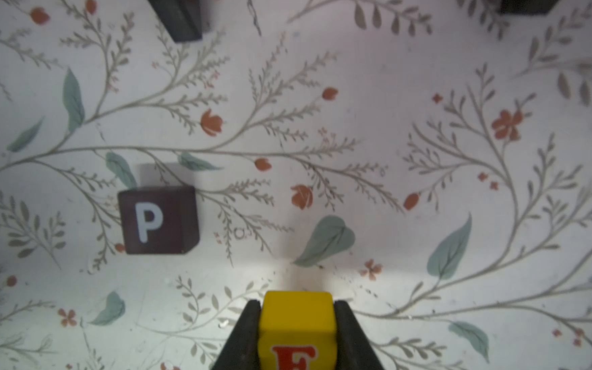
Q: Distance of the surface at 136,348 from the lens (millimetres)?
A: 134
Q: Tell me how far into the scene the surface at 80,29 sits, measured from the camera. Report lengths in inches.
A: 4.4
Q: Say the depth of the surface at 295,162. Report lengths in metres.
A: 0.111
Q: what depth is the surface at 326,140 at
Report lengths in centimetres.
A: 10.8
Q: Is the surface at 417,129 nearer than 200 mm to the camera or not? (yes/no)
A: Yes
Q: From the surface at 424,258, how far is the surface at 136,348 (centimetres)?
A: 16.9
